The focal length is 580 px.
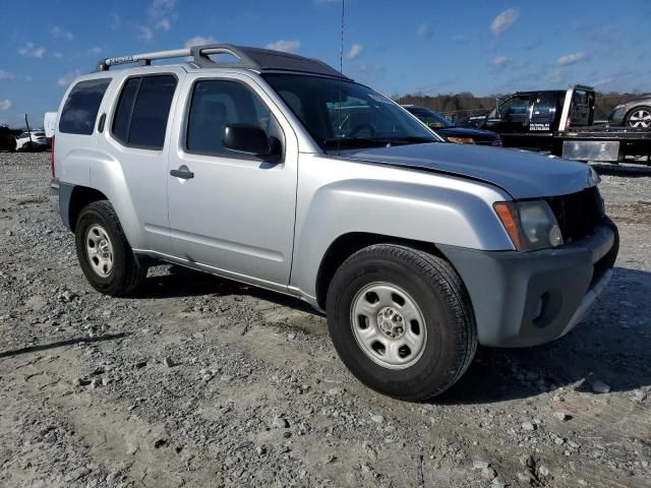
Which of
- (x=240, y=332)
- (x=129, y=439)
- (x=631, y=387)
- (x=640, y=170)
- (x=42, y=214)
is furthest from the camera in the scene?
(x=640, y=170)

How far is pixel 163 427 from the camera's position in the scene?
9.64 feet

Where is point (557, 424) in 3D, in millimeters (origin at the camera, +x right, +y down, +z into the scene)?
(1190, 924, 2982)

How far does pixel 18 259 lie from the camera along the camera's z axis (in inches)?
251

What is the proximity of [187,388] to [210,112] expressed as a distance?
1.95 m

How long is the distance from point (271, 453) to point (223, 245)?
167cm

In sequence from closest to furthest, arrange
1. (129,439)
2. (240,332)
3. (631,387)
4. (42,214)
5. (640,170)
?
(129,439) < (631,387) < (240,332) < (42,214) < (640,170)

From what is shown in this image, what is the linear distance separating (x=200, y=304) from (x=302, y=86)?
6.56 feet

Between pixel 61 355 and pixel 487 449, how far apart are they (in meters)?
2.74

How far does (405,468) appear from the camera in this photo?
8.56ft

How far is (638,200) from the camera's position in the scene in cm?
1048

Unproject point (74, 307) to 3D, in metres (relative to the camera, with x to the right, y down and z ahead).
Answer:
(-2.06, 0.52, 4.79)

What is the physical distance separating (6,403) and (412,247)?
2379 mm

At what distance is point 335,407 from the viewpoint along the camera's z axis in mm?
3145

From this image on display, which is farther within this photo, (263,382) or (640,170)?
(640,170)

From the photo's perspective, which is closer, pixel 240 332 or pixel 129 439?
pixel 129 439

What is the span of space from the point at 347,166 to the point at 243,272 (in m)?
1.14

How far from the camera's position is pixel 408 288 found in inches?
119

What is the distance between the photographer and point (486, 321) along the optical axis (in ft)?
9.37

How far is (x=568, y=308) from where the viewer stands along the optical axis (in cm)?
296

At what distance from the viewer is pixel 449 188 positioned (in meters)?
2.94

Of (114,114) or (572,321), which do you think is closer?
(572,321)

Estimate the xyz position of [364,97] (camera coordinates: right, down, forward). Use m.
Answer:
(0.30, -1.14, 4.53)
